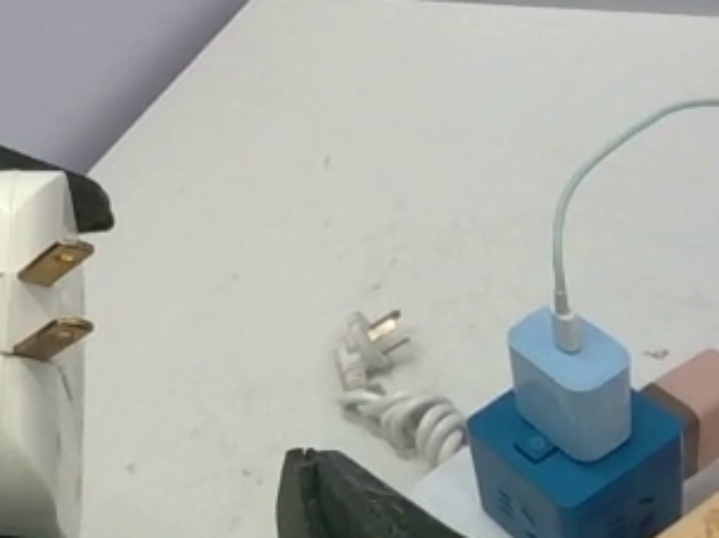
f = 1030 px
how far away is the surface at <22, 257> from the camera in this shot
Give it in cm. 16.3
The surface at <383, 174> vs the surface at <627, 479>, which is nearer the lens? surface at <627, 479>
When you look at this photo, can you tell me which of the two, the surface at <326, 169> or the surface at <1, 396>, is positioned farther away from the camera that took it? surface at <326, 169>
Now find how far the surface at <1, 396> is from the surface at <383, 174>. Give it in cm. 57.1
i need the depth for the surface at <442, 98>
Give it in cm. 75.9
Judging from the image, how far is the surface at <316, 354> from the surface at <326, 169>? Give it in cm. 17.1
